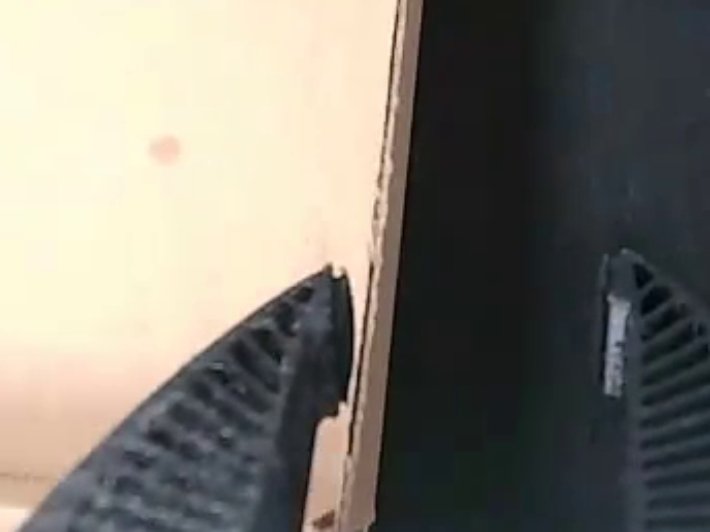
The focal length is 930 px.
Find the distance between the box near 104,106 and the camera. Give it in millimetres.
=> Maybe 205 millimetres.
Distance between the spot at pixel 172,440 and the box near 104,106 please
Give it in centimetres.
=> About 12.0 centimetres, straight-line.
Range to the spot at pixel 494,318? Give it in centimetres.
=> Around 18.5 centimetres.
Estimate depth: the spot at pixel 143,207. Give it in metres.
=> Approximately 0.199 metres.
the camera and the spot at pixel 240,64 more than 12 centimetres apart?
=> Yep.
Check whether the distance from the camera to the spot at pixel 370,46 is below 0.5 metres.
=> Yep.
